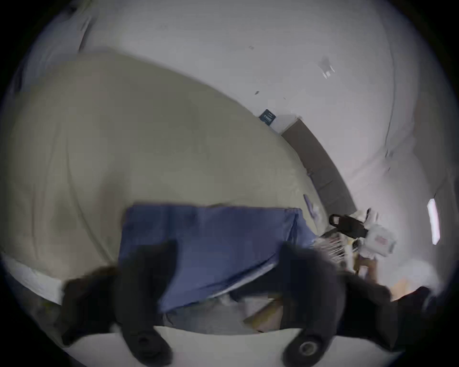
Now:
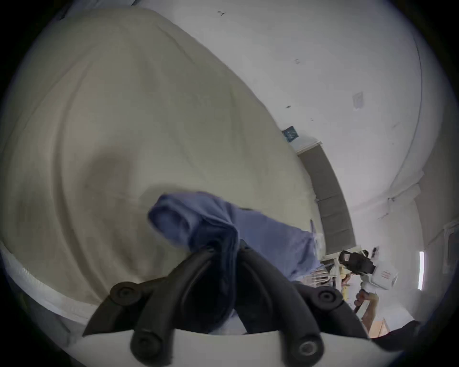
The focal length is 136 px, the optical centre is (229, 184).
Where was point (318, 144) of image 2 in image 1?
[298, 119]
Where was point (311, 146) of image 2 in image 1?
[292, 122]
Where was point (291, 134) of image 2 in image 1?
[268, 116]
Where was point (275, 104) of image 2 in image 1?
[246, 93]
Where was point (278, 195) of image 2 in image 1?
[258, 181]
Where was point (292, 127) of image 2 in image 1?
[267, 111]
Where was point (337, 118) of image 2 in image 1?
[310, 90]
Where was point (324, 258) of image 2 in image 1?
[328, 228]
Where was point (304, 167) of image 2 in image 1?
[289, 145]
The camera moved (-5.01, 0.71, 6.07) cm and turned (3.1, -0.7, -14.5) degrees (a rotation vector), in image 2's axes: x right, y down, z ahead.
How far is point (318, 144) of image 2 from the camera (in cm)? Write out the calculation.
Same point in image 1: (298, 119)
Lens distortion: too large to triangulate
Estimated depth ≈ 127.8 cm
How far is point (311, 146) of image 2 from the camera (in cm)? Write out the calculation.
Same point in image 1: (292, 122)
Lens distortion: too large to triangulate
Estimated depth ≈ 134.1 cm
